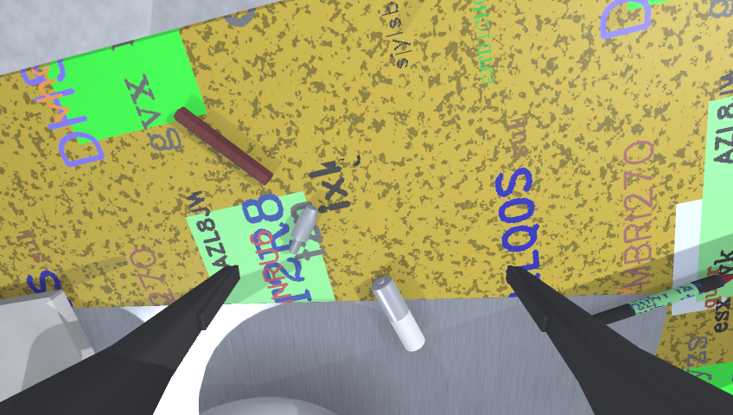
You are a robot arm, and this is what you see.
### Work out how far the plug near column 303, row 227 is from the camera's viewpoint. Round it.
It's roughly 20 cm from the lens.

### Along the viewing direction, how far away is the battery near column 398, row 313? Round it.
21 cm.

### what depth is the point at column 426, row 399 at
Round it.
25 cm or so.

